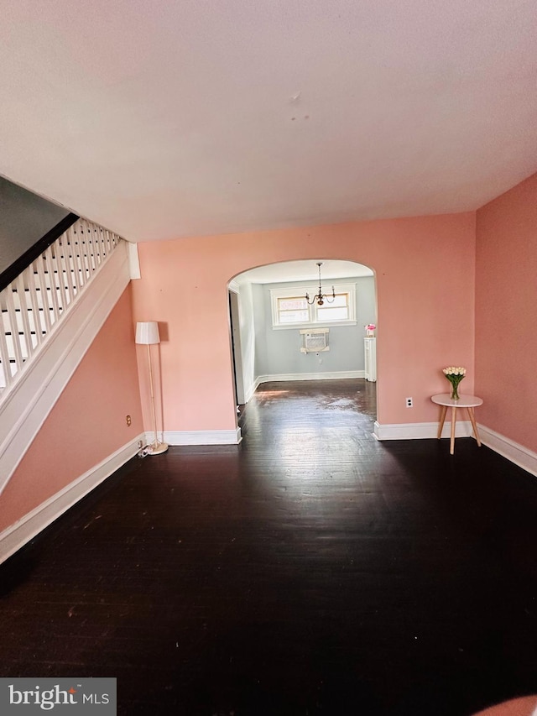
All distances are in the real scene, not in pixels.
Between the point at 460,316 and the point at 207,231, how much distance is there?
9.35 ft

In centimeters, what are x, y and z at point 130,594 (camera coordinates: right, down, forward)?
(-74, 127, 155)

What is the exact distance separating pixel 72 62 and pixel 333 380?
618 cm

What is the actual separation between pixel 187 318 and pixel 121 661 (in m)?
2.79

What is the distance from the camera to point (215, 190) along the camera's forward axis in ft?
7.13

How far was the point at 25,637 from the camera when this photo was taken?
1.35m

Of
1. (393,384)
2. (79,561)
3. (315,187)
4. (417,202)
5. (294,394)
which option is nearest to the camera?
(79,561)

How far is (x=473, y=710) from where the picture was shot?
1.01 meters

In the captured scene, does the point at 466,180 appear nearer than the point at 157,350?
Yes

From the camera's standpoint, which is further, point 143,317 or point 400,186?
point 143,317

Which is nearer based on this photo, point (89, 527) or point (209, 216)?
point (89, 527)

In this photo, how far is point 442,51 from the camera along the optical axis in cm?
112

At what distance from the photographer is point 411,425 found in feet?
10.7

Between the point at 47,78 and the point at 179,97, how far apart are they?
51 centimetres

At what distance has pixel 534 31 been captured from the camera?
1.06m

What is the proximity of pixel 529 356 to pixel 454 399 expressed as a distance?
72 centimetres

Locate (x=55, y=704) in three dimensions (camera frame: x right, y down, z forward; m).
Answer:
(-0.82, 1.34, 1.11)

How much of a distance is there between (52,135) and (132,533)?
2440 mm

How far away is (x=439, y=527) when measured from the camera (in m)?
1.89

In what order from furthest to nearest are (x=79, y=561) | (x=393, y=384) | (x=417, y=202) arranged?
(x=393, y=384) → (x=417, y=202) → (x=79, y=561)

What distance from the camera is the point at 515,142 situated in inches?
68.8

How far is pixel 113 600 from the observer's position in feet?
4.98

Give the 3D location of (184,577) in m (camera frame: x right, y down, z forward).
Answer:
(-0.48, 1.25, 1.64)
